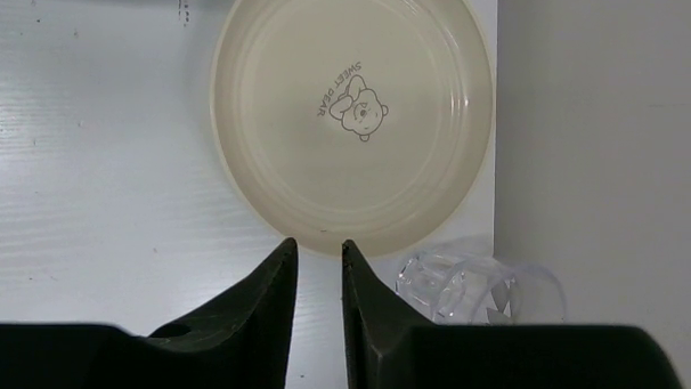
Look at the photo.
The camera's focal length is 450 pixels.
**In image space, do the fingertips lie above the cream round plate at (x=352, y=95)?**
no

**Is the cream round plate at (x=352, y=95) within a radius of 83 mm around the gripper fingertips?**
no

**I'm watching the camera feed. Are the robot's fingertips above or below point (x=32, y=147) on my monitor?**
below

